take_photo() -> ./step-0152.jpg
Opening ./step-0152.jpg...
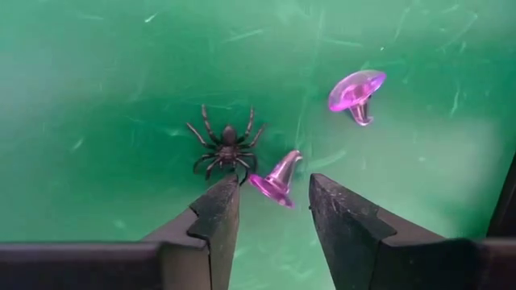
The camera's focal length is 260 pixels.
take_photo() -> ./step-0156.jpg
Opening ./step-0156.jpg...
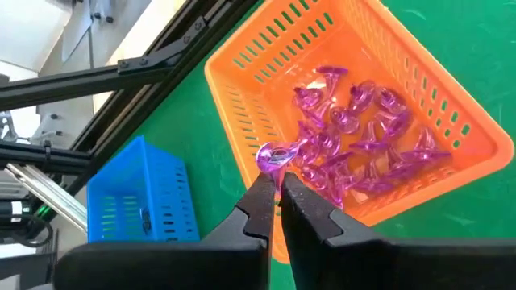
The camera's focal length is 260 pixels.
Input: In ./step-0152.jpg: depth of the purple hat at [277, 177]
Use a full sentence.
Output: Looking through the camera, the purple hat at [277, 177] is about 10.8 centimetres away.
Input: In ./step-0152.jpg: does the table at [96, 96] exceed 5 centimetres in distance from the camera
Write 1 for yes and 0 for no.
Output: 1
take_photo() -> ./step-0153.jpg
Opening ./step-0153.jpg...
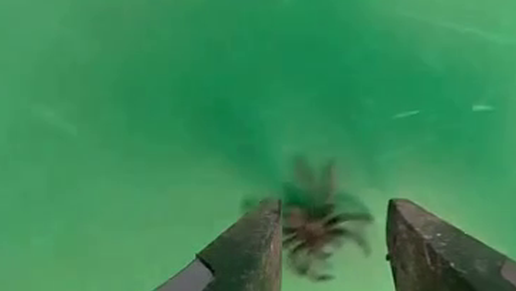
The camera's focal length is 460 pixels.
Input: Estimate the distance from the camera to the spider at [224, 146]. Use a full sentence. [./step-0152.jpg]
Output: The depth of the spider at [224, 146] is 10.3 centimetres.
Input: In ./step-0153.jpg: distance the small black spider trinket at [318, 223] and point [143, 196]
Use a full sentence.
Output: Between the small black spider trinket at [318, 223] and point [143, 196], the distance is 4.7 centimetres.
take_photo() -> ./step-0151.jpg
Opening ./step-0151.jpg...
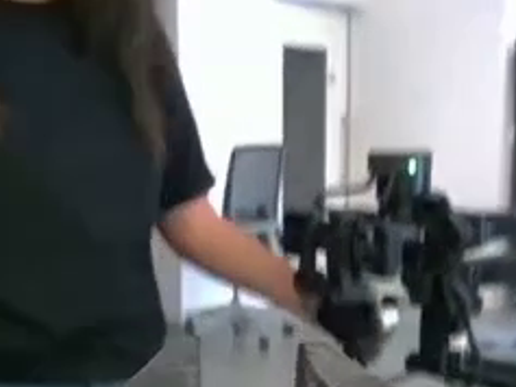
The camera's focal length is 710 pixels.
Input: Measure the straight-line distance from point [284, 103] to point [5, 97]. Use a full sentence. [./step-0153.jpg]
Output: The distance of point [284, 103] from point [5, 97] is about 6.9 centimetres.
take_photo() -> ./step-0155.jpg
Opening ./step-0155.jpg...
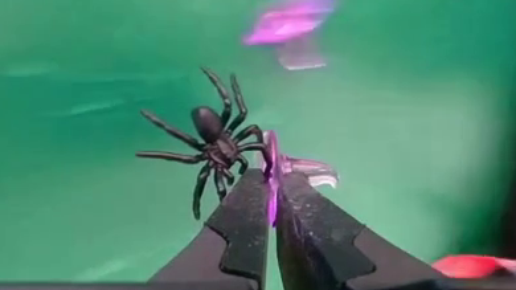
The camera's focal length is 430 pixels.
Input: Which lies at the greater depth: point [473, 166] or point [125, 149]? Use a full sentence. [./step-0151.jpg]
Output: For point [473, 166] versus point [125, 149], the deeper object is point [473, 166].
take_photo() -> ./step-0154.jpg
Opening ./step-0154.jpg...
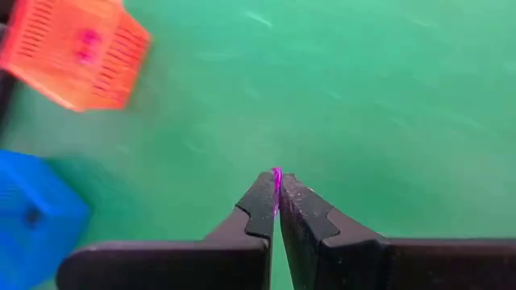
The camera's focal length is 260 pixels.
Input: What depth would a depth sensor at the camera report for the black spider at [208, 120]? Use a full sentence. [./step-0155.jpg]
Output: Measured from the camera, the black spider at [208, 120] is 11.9 centimetres away.
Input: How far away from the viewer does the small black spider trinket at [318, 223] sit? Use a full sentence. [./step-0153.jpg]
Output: From the lens, the small black spider trinket at [318, 223] is about 12.5 centimetres away.
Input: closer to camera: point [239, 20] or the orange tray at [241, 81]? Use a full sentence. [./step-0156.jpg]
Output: Of the orange tray at [241, 81] and point [239, 20], the one nearer the lens is the orange tray at [241, 81].
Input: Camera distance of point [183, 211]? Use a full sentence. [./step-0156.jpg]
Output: The camera depth at point [183, 211] is 24.6 centimetres.
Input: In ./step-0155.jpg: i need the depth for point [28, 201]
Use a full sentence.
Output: Looking through the camera, point [28, 201] is about 12.1 centimetres away.
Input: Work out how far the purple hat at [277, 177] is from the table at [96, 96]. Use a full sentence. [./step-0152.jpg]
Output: The real-world distance between the purple hat at [277, 177] and the table at [96, 96] is approximately 7.2 centimetres.
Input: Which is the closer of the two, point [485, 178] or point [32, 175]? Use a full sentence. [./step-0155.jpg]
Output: Comparing point [485, 178] with point [32, 175], the nearer to the camera is point [32, 175].
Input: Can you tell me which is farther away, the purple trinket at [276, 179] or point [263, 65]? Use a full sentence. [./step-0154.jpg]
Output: Of the pair the purple trinket at [276, 179] and point [263, 65], the one farther out is point [263, 65].
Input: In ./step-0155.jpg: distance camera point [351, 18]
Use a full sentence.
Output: Relative to the camera, point [351, 18] sits at a depth of 13.5 centimetres.
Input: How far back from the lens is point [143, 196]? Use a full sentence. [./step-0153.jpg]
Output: Point [143, 196] lies at roughly 12.6 centimetres from the camera.
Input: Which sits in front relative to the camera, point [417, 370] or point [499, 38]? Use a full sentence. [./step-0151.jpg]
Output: Comparing how far point [417, 370] and point [499, 38] are from the camera, the nearer is point [417, 370].
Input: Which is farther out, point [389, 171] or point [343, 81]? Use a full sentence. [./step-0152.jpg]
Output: Of the two, point [389, 171] and point [343, 81], the farther is point [389, 171].
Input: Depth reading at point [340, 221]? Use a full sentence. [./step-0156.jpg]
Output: From where the picture was taken, point [340, 221] is about 6.6 centimetres away.
